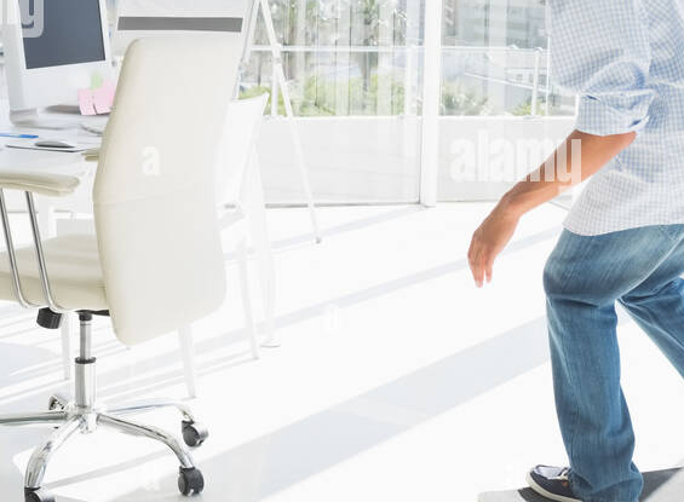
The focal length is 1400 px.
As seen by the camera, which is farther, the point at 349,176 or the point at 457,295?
the point at 349,176

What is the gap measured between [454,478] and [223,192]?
1.11m

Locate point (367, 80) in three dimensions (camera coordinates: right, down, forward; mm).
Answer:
(138, -920, 7577)

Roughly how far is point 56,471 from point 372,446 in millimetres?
779

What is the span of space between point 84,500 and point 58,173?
30.0 inches

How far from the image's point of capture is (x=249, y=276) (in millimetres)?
5729

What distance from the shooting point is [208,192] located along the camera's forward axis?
11.2ft

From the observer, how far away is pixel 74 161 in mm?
3402

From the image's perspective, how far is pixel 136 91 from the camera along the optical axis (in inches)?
120

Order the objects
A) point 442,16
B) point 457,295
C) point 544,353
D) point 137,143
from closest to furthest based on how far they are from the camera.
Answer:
point 137,143
point 544,353
point 457,295
point 442,16

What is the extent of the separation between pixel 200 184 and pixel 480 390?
48.7 inches

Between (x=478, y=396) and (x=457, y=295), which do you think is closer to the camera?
(x=478, y=396)

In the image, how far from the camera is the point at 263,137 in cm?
745

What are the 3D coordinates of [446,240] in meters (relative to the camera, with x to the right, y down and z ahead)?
(0.49, -0.05, 6.66)

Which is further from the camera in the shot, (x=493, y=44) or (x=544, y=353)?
(x=493, y=44)

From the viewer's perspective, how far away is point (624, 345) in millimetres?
4631

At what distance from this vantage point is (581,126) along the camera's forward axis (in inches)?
101

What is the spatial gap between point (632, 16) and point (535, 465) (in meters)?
1.20

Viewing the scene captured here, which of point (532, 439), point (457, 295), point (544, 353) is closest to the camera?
point (532, 439)

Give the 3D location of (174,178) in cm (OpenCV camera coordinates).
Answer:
(-38, -17, 327)

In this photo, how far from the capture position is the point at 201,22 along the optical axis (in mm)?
4781

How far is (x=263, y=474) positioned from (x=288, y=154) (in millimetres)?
4241

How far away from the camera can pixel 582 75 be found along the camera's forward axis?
2.61 m
